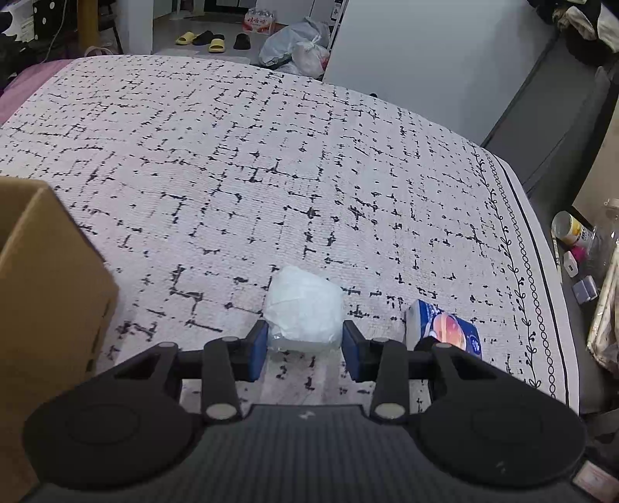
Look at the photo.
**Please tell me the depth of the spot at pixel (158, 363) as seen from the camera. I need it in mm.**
78 mm

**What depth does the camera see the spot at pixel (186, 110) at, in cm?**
29.2 cm

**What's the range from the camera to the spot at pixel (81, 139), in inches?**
9.3 in

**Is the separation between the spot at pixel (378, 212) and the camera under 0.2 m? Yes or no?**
no

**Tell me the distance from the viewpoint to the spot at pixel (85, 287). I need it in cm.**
10.6 cm

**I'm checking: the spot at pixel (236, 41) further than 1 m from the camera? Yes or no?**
yes

